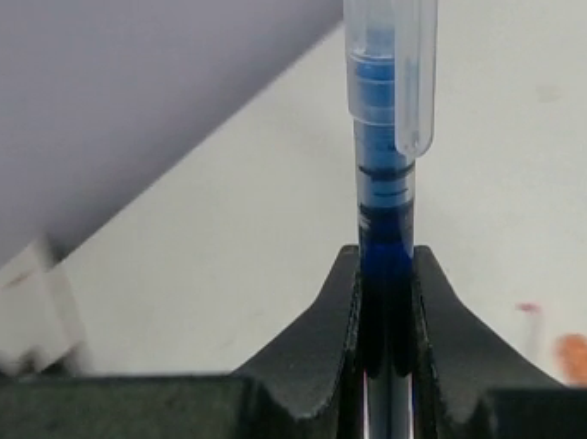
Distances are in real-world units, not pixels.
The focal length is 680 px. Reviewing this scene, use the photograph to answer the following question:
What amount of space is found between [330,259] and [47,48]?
1.188 feet

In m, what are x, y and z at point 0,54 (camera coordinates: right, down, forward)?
(-0.279, -0.161, 0.685)

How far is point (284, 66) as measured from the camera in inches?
31.96

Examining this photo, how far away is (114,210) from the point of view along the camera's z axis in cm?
82.2

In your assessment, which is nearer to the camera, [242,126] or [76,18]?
[76,18]

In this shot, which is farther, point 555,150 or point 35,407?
point 555,150

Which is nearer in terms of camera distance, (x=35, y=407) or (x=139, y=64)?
(x=35, y=407)

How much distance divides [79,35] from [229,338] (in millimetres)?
348

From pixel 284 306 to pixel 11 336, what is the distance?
1.040 feet

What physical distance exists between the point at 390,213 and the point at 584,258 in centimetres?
38.7

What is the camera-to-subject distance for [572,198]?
48.4cm

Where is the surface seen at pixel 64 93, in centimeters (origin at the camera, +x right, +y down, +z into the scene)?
(-23.3, -13.1, 72.9)

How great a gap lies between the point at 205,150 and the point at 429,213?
314 mm

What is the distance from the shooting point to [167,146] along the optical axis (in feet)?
2.645

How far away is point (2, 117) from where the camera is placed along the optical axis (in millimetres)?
717

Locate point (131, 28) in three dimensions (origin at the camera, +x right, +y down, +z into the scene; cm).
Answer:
(-16.6, -19.9, 71.9)

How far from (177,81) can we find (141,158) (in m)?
0.100

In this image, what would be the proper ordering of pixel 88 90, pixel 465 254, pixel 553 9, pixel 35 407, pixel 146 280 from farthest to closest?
pixel 88 90 > pixel 146 280 > pixel 553 9 > pixel 465 254 > pixel 35 407

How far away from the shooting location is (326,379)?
3.26 inches

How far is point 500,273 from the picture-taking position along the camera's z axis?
48.0 centimetres

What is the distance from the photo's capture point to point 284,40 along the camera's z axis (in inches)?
31.22

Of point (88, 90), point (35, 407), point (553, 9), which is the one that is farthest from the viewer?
point (88, 90)

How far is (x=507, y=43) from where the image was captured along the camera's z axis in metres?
0.622
